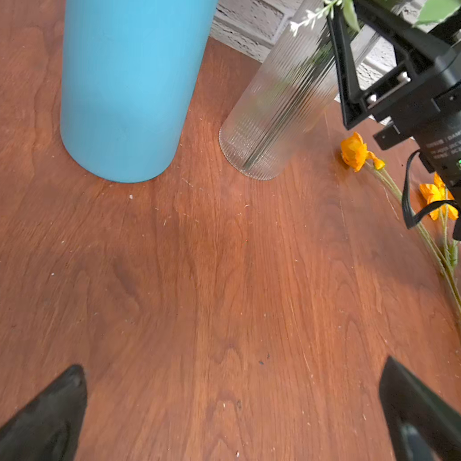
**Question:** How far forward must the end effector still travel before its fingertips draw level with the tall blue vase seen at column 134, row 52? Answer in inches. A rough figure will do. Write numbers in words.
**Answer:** Five inches.

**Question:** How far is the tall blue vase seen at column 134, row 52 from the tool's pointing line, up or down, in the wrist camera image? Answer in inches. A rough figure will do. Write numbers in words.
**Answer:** Up by three inches.

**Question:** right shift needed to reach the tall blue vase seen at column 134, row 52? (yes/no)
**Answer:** No.

